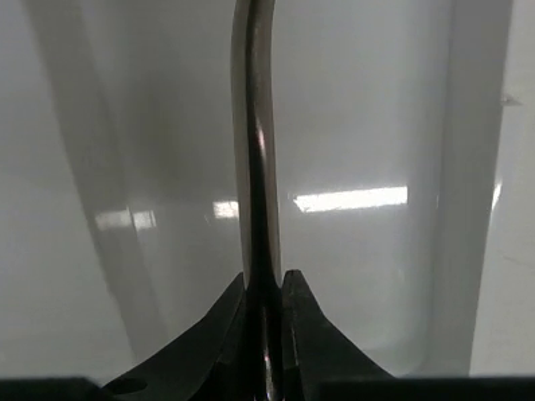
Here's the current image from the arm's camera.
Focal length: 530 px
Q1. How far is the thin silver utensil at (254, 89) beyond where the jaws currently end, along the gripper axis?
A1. About 3.6 cm, forward only.

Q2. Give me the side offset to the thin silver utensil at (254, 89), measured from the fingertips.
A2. Around 0.4 cm left.

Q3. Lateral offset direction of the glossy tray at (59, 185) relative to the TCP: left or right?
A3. I'm going with left.

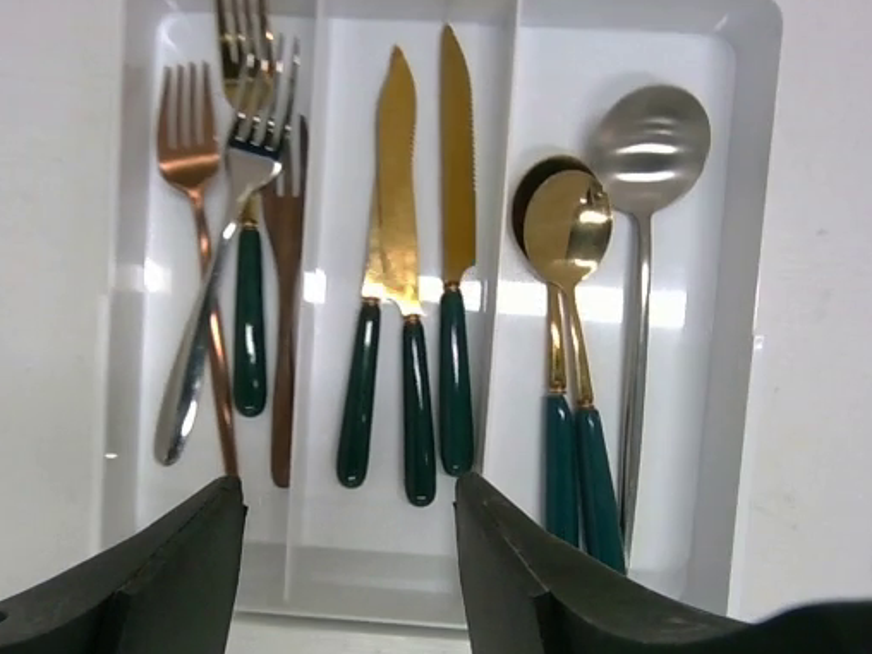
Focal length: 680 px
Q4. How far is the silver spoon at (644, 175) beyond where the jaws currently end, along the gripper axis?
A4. About 17.4 cm, forward only.

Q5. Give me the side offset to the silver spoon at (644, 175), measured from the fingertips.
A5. Around 12.1 cm right.

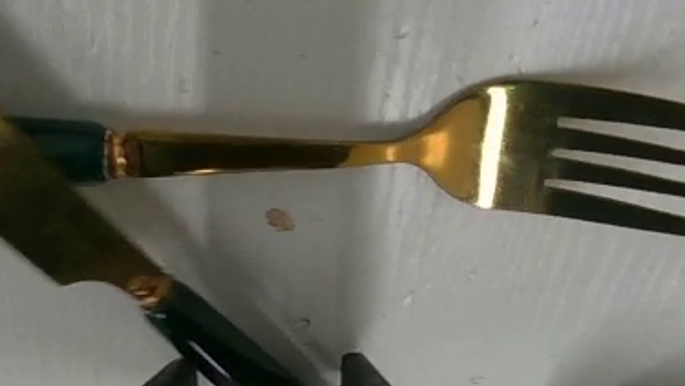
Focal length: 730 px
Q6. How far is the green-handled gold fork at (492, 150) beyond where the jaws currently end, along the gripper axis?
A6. About 1.4 cm, forward only.

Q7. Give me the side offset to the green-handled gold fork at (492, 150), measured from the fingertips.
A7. Around 3.9 cm right.

